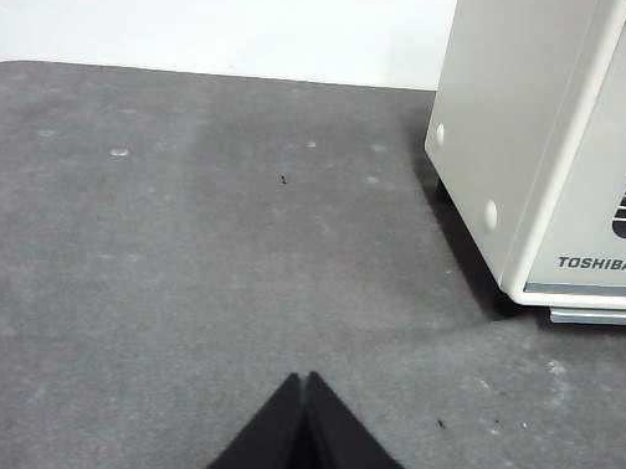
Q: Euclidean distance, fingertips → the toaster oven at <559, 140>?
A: roughly 19.9 centimeters
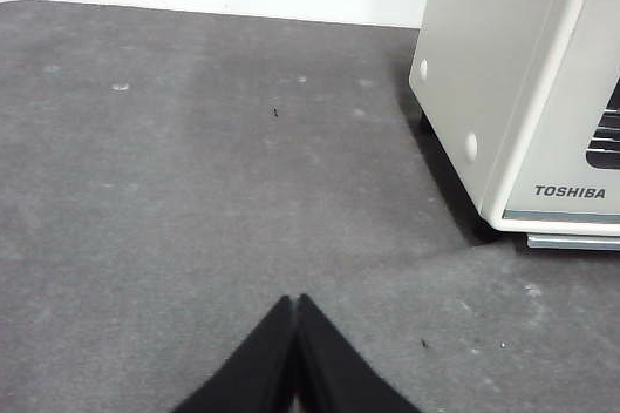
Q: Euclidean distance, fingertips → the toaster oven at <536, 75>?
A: roughly 19.9 centimeters
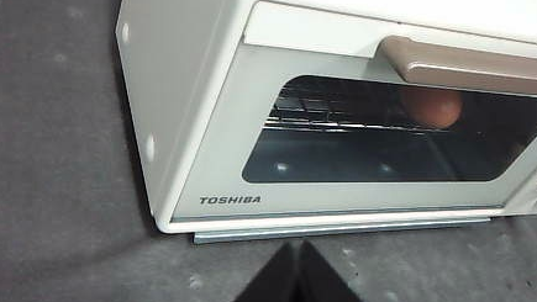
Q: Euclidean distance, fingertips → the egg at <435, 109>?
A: roughly 30.9 centimeters
